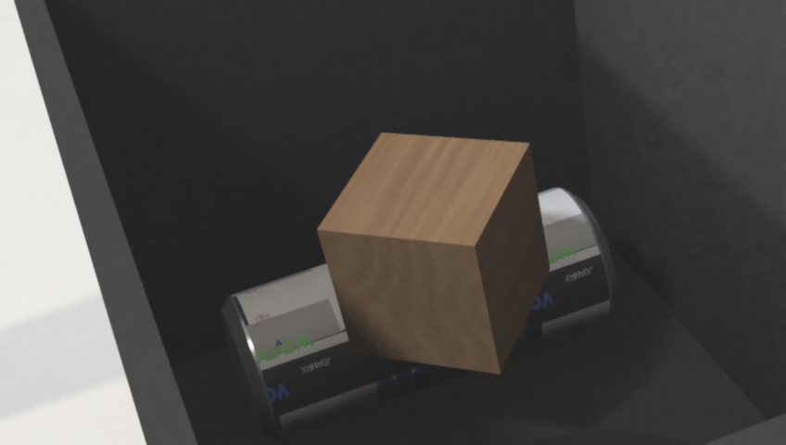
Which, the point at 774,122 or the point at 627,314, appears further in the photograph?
the point at 627,314

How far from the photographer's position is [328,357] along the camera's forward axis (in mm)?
471

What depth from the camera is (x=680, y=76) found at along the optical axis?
1.478 ft

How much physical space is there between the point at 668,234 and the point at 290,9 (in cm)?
15.5

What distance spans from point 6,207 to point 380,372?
0.265 metres

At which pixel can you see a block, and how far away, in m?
(437, 250), 0.409 m

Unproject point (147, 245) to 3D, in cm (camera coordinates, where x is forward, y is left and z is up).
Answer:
(51.1, 8.9, -0.8)

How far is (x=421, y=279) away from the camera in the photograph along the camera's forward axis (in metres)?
0.419

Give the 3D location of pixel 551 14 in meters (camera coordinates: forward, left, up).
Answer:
(0.519, -0.058, 0.077)

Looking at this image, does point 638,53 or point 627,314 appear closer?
point 638,53

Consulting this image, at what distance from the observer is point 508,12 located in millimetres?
512

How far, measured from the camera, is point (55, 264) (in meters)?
0.618

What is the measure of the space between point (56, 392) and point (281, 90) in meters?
0.152

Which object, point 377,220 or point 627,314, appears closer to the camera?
point 377,220

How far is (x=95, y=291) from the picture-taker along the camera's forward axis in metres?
0.597

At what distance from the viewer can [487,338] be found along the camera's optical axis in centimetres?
42.4

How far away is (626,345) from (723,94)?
12.1 cm

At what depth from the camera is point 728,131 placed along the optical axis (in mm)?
430
